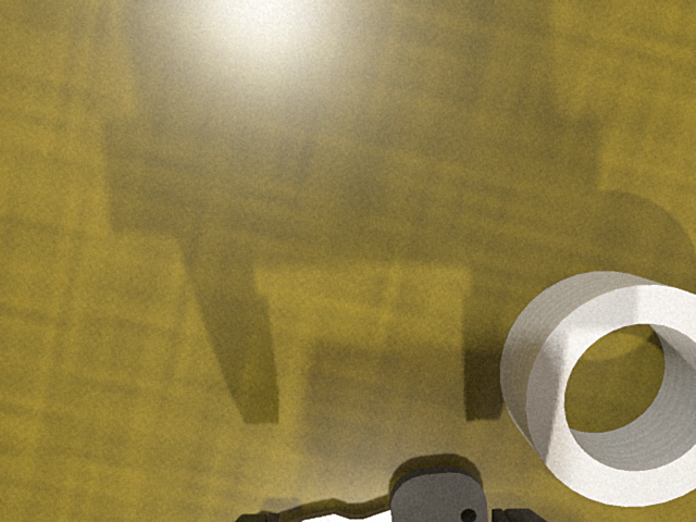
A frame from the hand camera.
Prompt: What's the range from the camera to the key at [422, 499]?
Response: 13.8 centimetres

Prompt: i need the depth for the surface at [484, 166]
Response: 13.2 centimetres

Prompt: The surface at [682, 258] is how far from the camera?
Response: 13.5 centimetres

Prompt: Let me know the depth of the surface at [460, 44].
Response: 12.8 centimetres

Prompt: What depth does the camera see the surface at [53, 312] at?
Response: 13.4 centimetres

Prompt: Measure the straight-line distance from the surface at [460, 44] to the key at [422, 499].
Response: 10.6 centimetres

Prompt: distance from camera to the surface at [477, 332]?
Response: 13.7 centimetres

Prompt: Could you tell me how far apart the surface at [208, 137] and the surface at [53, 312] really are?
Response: 5.4 centimetres

